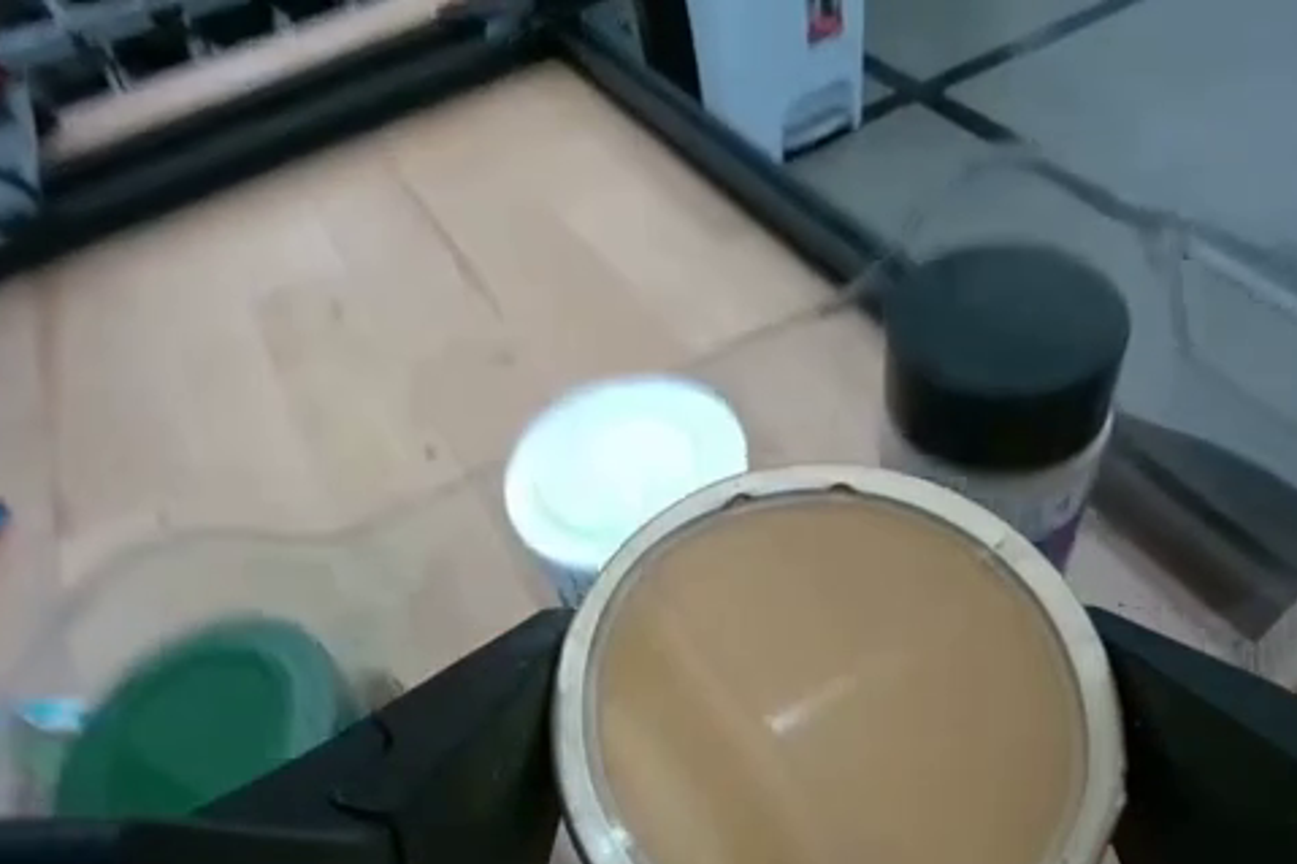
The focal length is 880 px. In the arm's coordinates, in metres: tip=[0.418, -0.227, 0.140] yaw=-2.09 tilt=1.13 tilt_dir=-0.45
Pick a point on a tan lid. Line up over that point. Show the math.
Tan lid: at (829, 697)
Where the gripper would land: (817, 640)
Gap right in the image ≈ 0.001 m
Gap up in the image ≈ -0.014 m
Image right, in the arm's axes = (cos(yaw), sin(yaw)) = (cos(-2.09), sin(-2.09)) = (-0.496, -0.868)
Image up, in the arm's axes = (-sin(yaw), cos(yaw)) = (0.868, -0.496)
Move = gap right * image right + gap up * image up = 0.001 * (-0.496, -0.868) + (-0.014) * (0.868, -0.496) = (-0.013, 0.006) m
New position = tip + move = (0.418, -0.227) + (-0.013, 0.006) = (0.405, -0.221) m
Distance to move = sqrt((-0.013)^2 + 0.006^2) = 0.014 m
Already lined up (within 0.02 m)? 0.014 < 0.02, so yes
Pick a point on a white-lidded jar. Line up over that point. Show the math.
White-lidded jar: at (626, 450)
Where the gripper would land: (817, 640)
Gap right in the image ≈ -0.032 m
Gap up in the image ≈ 0.053 m
Image right, in the arm's axes = (cos(yaw), sin(yaw)) = (cos(-2.09), sin(-2.09)) = (-0.496, -0.868)
Image up, in the arm's axes = (-sin(yaw), cos(yaw)) = (0.868, -0.496)
Move = gap right * image right + gap up * image up = -0.032 * (-0.496, -0.868) + 0.053 * (0.868, -0.496) = (0.062, 0.001) m
New position = tip + move = (0.418, -0.227) + (0.062, 0.001) = (0.480, -0.226) m
Distance to move = sqrt(0.062^2 + 0.001^2) = 0.062 m
Already lined up (within 0.02 m)? 0.062 >= 0.02, so no
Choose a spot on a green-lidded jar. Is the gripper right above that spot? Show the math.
Green-lidded jar: at (204, 719)
Where the gripper would land: (817, 640)
Gap right in the image ≈ -0.097 m
Gap up in the image ≈ 0.007 m (measured parallel to the ground, though from here the point appears below the landing spot)
Image right, in the arm's axes = (cos(yaw), sin(yaw)) = (cos(-2.09), sin(-2.09)) = (-0.496, -0.868)
Image up, in the arm's axes = (-sin(yaw), cos(yaw)) = (0.868, -0.496)
Move = gap right * image right + gap up * image up = -0.097 * (-0.496, -0.868) + 0.007 * (0.868, -0.496) = (0.054, 0.081) m
New position = tip + move = (0.418, -0.227) + (0.054, 0.081) = (0.472, -0.146) m
Distance to move = sqrt(0.054^2 + 0.081^2) = 0.097 m
Lined up (within 0.02 m)? 0.097 >= 0.02, so no
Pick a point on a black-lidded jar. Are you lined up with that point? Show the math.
Black-lidded jar: at (1005, 345)
Where the gripper would land: (817, 640)
Gap right in the image ≈ 0.037 m
Gap up in the image ≈ 0.064 m
Image right, in the arm's axes = (cos(yaw), sin(yaw)) = (cos(-2.09), sin(-2.09)) = (-0.496, -0.868)
Image up, in the arm's axes = (-sin(yaw), cos(yaw)) = (0.868, -0.496)
Move = gap right * image right + gap up * image up = 0.037 * (-0.496, -0.868) + 0.064 * (0.868, -0.496) = (0.037, -0.064) m
New position = tip + move = (0.418, -0.227) + (0.037, -0.064) = (0.455, -0.291) m
Distance to move = sqrt(0.037^2 + (-0.064)^2) = 0.074 m
Lined up (within 0.02 m)? 0.074 >= 0.02, so no
